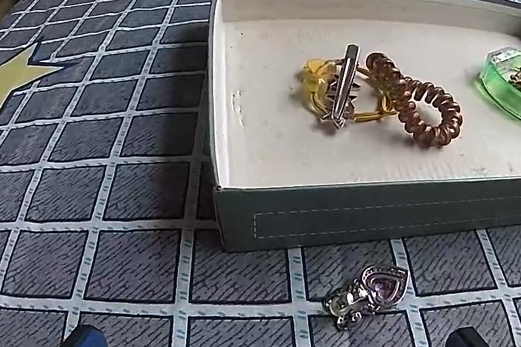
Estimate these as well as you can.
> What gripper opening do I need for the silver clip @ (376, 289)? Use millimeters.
16 millimeters.
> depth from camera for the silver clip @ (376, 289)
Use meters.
0.144 meters.
